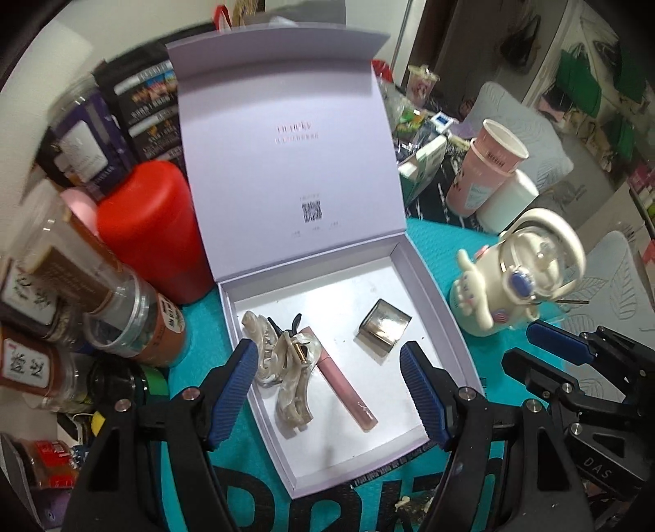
Has pixel (497, 191) got more than 160 millimetres of space between it and the camera? Format: JSON
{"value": true}

How much more depth does pixel (237, 476) have than pixel (426, 383) in millimeters? Format: JSON
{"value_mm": 115}

How far is pixel (143, 429) from where the picture was taken in millimeters? Format: JSON
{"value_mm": 57}

How far is pixel (143, 429) located from pixel (237, 476) in millimeters? Format: JSON
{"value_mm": 220}

